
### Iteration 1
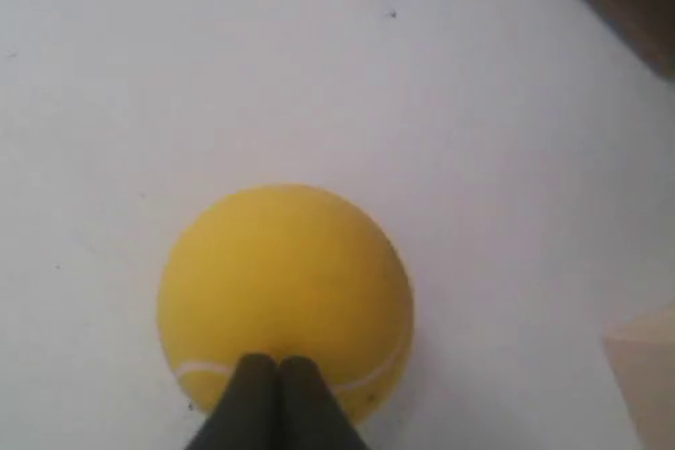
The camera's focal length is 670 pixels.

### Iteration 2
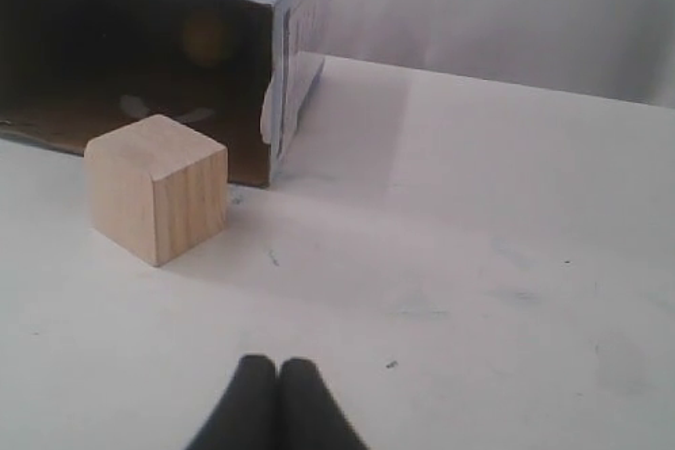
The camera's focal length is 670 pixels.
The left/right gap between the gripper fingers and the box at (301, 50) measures 0.024 m right.
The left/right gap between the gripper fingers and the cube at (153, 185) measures 0.064 m left.
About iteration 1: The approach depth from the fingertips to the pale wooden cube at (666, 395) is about 0.049 m.
